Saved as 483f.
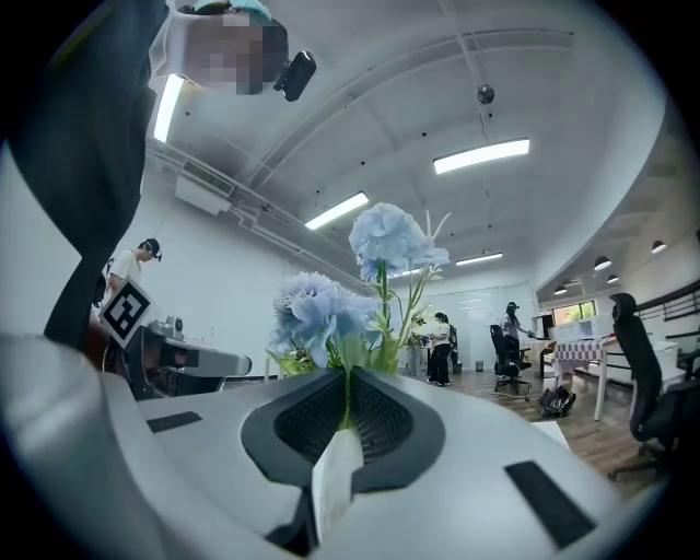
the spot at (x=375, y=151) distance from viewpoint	220 centimetres
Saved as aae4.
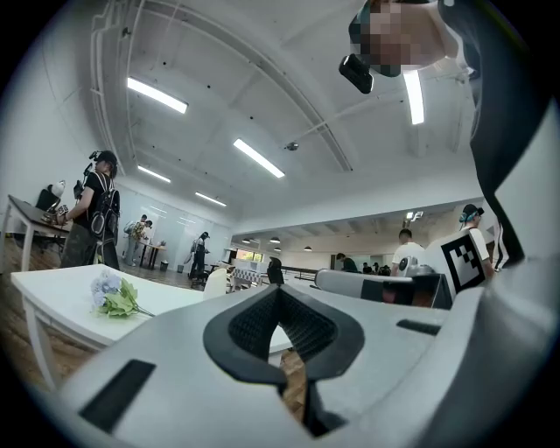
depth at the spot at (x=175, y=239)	442 centimetres
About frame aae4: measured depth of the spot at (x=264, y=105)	207 centimetres
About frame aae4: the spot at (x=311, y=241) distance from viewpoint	629 centimetres
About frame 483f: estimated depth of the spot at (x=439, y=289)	512 centimetres
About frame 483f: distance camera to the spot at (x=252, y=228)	276 centimetres
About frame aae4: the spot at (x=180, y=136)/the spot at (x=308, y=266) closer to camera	The spot at (x=180, y=136)
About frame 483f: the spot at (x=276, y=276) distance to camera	362 centimetres
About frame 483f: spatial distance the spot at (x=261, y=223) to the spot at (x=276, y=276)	123 centimetres
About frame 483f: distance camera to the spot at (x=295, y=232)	400 centimetres
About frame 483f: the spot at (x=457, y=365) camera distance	367 centimetres
